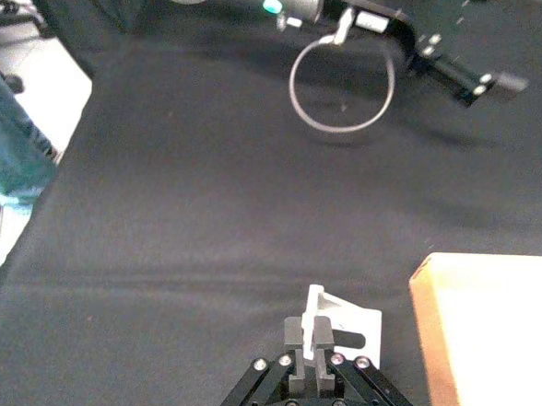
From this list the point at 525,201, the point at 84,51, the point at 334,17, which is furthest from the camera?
the point at 84,51

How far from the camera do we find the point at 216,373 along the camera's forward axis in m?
0.22

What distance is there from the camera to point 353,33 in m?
0.27

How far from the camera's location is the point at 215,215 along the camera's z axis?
27.9 cm

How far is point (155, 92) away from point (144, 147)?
0.07 metres

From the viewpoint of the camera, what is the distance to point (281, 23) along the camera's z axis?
0.30 m

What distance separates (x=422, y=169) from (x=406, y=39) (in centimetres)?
11.2

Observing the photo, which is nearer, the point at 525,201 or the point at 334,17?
the point at 334,17

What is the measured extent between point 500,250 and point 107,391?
11.16 inches

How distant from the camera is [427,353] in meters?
0.22

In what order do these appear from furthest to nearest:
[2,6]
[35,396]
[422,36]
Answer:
1. [2,6]
2. [422,36]
3. [35,396]

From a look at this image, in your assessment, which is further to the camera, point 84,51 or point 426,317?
point 84,51

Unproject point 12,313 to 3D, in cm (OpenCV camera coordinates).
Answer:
(-16.5, 7.0, 23.4)

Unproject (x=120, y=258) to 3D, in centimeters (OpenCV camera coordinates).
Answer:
(-10.6, 3.9, 25.7)

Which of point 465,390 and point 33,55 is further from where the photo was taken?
point 33,55

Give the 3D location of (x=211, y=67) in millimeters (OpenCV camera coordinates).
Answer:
(-62, -141, 375)

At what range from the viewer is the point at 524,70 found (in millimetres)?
395

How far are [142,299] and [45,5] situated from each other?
2.735 ft

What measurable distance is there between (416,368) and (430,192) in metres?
0.14

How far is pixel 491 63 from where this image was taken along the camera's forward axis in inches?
15.71

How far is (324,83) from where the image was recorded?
0.36 metres

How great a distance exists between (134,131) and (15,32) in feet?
5.77

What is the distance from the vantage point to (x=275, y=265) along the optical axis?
257 mm
